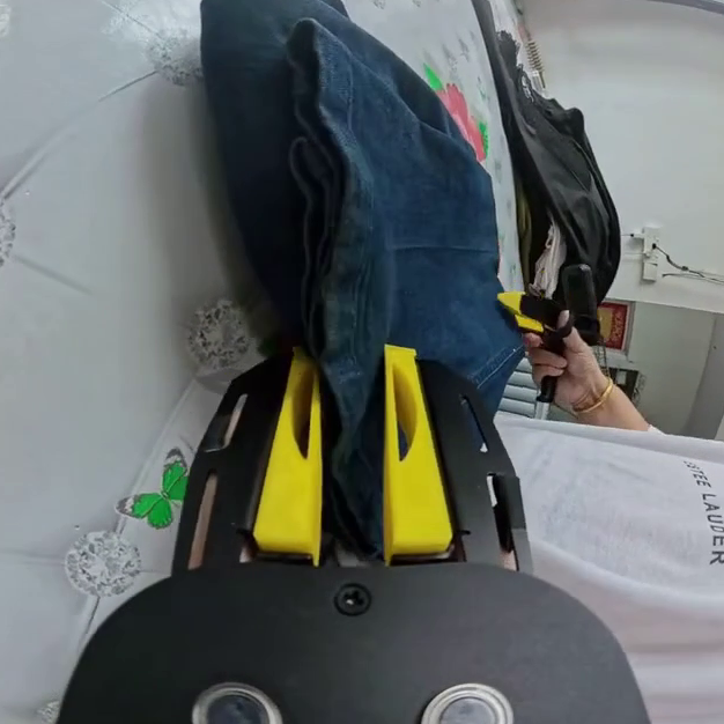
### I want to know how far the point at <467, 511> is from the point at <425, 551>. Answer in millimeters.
14 millimeters

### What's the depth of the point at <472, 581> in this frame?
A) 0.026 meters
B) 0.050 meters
B

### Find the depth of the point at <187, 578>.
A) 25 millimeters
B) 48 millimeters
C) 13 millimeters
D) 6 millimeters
B

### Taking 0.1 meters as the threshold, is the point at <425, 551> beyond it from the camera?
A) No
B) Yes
A

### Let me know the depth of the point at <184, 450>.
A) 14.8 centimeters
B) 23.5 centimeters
A

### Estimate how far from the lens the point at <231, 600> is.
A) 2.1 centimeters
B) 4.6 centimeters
B

